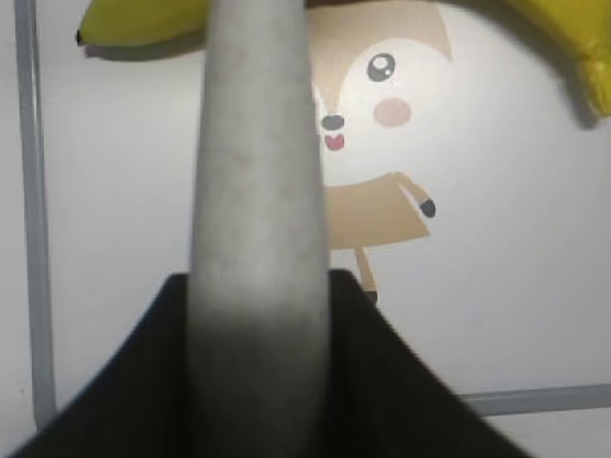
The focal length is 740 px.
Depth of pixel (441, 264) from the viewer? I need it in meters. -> 0.265
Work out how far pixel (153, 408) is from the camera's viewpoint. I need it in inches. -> 3.2
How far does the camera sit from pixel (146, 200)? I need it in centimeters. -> 26.5
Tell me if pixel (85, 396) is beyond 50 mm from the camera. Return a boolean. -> True
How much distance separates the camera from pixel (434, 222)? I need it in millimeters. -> 265
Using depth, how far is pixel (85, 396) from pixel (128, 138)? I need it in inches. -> 7.6
